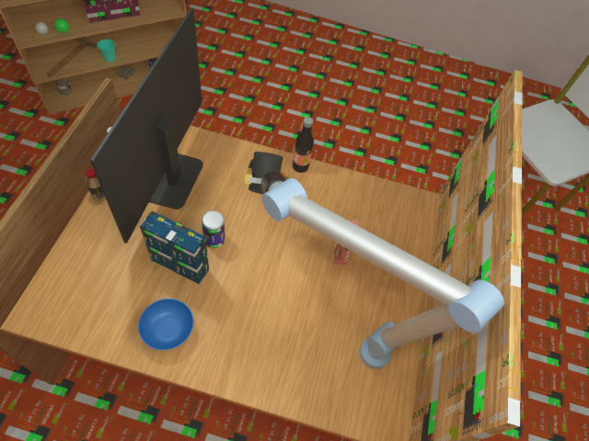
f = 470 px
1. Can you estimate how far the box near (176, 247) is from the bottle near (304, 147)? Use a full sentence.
The vector from the bottle near (304, 147) to the box near (176, 247) has a length of 0.6 m.
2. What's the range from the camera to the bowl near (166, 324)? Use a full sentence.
From the lens, the bowl near (166, 324) is about 1.3 m away.
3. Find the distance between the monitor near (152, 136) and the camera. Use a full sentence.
The distance between the lens and the monitor near (152, 136) is 1.4 m.
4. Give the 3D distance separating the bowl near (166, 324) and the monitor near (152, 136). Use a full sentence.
As the crow flies, the bowl near (166, 324) to the monitor near (152, 136) is 0.5 m.
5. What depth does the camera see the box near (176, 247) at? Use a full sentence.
The box near (176, 247) is at a depth of 1.3 m.
